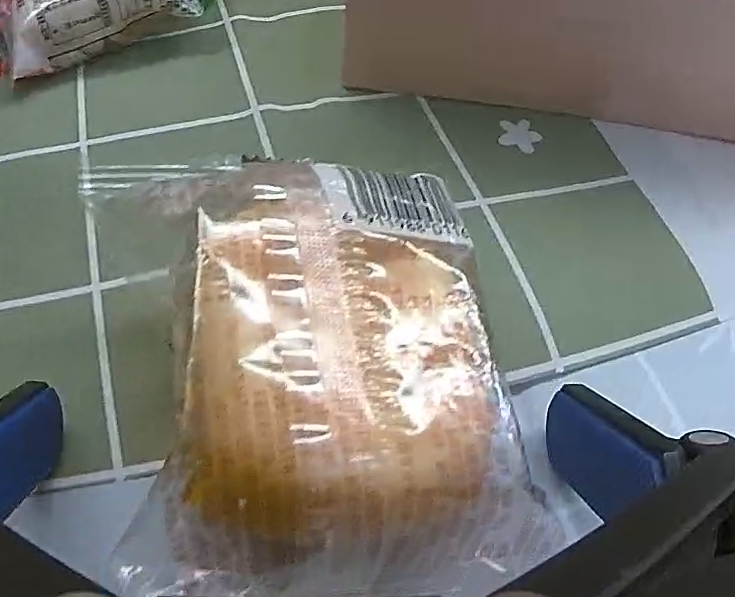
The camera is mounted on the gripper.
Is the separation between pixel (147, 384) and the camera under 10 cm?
no
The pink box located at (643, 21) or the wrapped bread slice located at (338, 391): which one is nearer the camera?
wrapped bread slice
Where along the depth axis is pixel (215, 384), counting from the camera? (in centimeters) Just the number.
11.9
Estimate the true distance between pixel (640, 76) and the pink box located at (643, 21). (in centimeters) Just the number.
1.9
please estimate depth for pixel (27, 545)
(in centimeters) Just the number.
6.5
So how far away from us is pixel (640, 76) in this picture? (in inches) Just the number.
8.0
